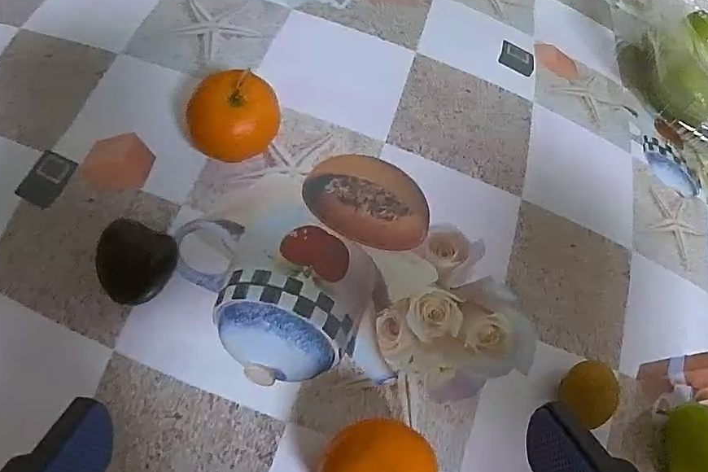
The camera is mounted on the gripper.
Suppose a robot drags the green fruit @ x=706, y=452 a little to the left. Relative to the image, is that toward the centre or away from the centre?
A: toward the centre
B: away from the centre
A
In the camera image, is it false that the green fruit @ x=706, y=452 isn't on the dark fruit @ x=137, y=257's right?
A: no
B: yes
B
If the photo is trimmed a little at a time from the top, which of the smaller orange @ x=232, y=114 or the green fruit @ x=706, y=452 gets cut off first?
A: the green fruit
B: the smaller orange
B
